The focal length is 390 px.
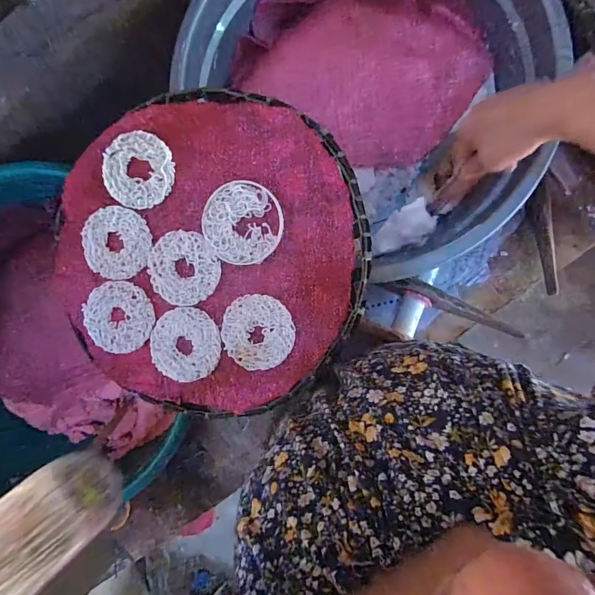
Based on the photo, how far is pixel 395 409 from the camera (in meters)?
0.29

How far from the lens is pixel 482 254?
0.56 m

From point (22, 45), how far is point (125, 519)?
72.6 cm

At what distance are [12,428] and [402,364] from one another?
2.089 ft

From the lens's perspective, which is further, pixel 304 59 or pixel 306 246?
pixel 304 59

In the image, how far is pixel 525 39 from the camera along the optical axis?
0.42 m

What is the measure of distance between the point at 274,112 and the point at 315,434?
319mm

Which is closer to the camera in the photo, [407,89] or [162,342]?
[162,342]

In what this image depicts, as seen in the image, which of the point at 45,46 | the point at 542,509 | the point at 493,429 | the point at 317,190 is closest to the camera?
the point at 542,509

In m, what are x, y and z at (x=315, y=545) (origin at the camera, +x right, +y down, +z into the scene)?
(0.012, 0.161, 0.253)

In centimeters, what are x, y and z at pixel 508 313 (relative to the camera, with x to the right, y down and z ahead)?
(71.3, 5.4, 131.6)

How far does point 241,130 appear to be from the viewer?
16.36 inches

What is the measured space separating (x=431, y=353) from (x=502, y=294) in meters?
0.29

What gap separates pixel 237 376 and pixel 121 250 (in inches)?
7.72

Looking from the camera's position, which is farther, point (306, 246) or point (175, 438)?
point (175, 438)

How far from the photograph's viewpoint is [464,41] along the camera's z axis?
0.49 m

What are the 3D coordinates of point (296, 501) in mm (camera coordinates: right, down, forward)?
(-1, 150, 287)

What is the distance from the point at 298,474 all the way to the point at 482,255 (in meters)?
0.42

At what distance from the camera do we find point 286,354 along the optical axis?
1.370 feet

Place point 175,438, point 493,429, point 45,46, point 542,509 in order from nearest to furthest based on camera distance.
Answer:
1. point 542,509
2. point 493,429
3. point 175,438
4. point 45,46

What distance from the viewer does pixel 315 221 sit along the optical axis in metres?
0.41

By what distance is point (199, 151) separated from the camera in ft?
1.41

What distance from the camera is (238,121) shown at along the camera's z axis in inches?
16.33
